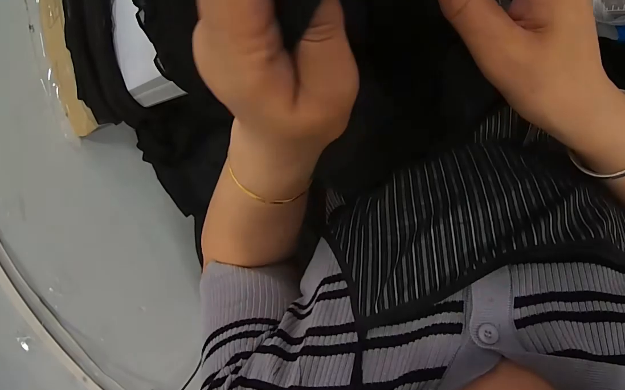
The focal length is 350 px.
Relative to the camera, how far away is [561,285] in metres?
0.16

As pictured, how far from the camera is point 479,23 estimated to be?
0.411 feet

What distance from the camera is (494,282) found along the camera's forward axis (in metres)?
0.17

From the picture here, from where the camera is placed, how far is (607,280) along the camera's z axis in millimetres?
148

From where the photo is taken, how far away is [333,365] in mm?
191

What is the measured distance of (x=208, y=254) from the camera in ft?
1.03

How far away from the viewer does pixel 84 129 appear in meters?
0.57

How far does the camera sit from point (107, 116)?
512 millimetres

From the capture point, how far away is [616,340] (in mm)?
124
